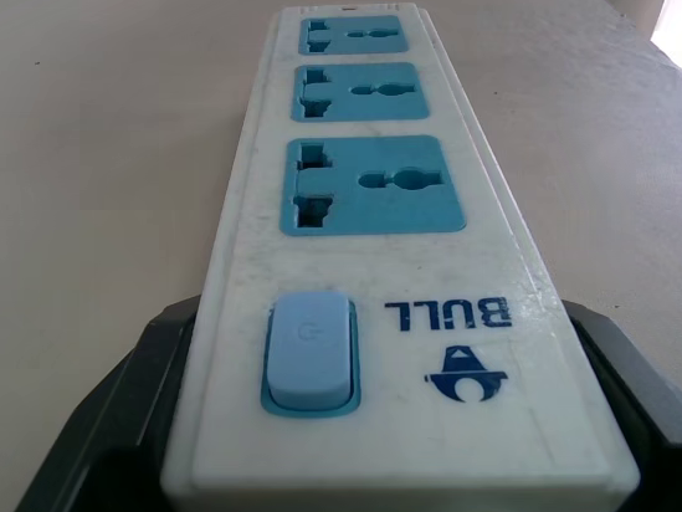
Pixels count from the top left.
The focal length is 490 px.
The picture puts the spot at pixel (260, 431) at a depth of 60 millimeters.
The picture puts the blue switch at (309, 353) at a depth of 65 millimeters.
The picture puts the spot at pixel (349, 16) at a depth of 174 millimeters.
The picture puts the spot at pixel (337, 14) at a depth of 177 millimeters.
